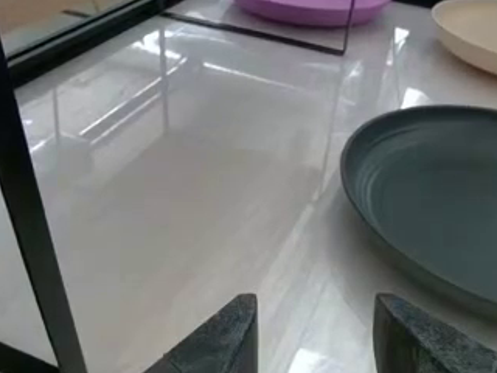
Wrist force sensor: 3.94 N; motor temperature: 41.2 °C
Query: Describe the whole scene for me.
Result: A gripper with two dark, speckled fingers is open above a glossy, pale surface that reflects the light. A dark grey-green round dish sits on the right, with a purple dish and a cream one farther back. Thin black frame pieces run along the left side and the top.
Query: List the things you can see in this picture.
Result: There are two gripper fingers, a dark grey-green dish, a purple dish, a cream dish, a shiny pale surface and some thin black frame pieces.
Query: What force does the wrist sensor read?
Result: The wrist force sensor reads 3.94 N.
Query: how do i move the hand so it points straight at the spot at (5, 153), left/right and up/down
Roughly is fine.
Result: 8 cm left and 3 cm up
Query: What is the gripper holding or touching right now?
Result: Nothing, it's empty.
